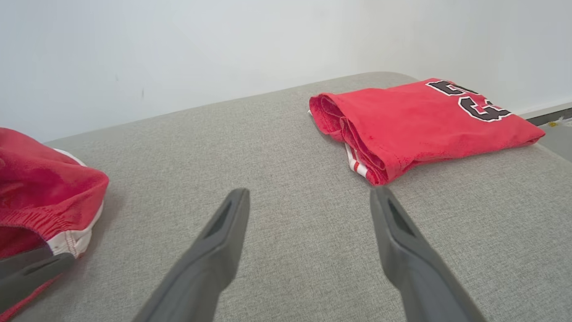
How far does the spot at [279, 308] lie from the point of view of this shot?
0.190 metres.
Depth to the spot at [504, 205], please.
0.226 metres.
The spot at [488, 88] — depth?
0.808 metres.
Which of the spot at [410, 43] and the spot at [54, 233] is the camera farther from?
The spot at [410, 43].
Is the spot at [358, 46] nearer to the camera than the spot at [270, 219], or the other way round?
The spot at [270, 219].
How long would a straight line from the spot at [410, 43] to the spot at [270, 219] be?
0.645 metres.
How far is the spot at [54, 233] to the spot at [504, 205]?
0.340 metres.
